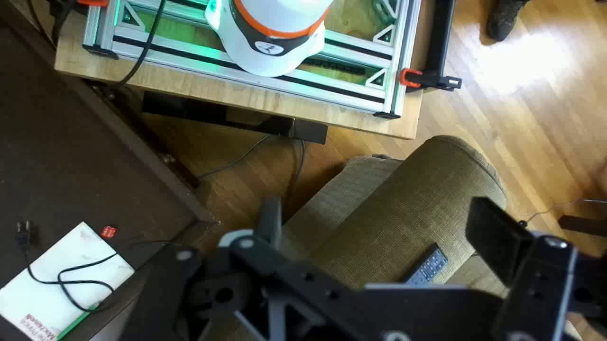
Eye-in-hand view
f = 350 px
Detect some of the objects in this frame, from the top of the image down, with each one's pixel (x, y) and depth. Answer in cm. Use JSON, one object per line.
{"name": "black power cord", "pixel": [60, 19], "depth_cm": 50.7}
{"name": "aluminum frame", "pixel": [105, 34], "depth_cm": 51.0}
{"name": "orange black clamp", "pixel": [414, 79], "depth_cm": 60.7}
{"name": "brown fabric couch", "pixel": [372, 222], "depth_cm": 71.5}
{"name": "red dice", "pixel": [108, 232], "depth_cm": 60.0}
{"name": "black power cord", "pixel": [23, 235], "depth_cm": 56.8}
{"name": "black remote control", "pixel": [434, 260], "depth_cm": 67.2}
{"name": "white book", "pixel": [41, 312], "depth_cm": 58.3}

